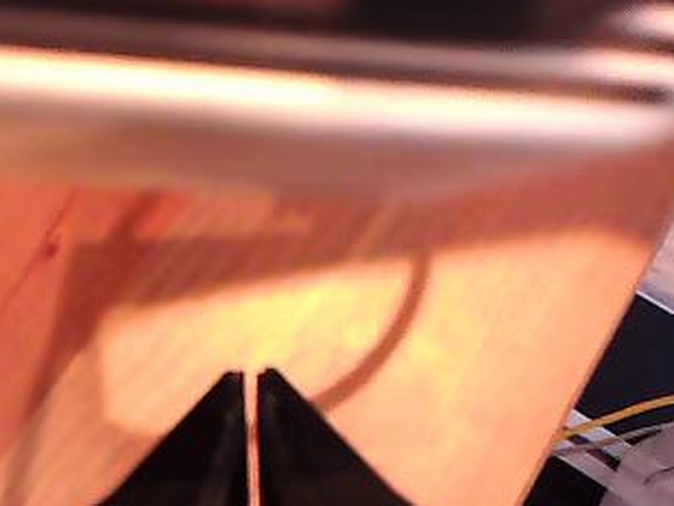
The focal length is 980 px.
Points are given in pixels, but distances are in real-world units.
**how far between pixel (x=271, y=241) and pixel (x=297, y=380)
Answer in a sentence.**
The segment joining pixel (x=271, y=241) and pixel (x=297, y=380) has a length of 2.9 cm.

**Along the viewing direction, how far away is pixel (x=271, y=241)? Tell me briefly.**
Along the camera's viewing axis, pixel (x=271, y=241) is 20.4 cm out.

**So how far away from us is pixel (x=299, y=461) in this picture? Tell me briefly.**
Measured from the camera, pixel (x=299, y=461) is 10.5 cm away.

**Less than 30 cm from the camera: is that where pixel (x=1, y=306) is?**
yes

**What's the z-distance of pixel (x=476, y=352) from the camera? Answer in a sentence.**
From the viewpoint of this photo, pixel (x=476, y=352) is 20.5 cm away.

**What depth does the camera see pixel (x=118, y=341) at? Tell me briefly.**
Pixel (x=118, y=341) is at a depth of 19.4 cm.

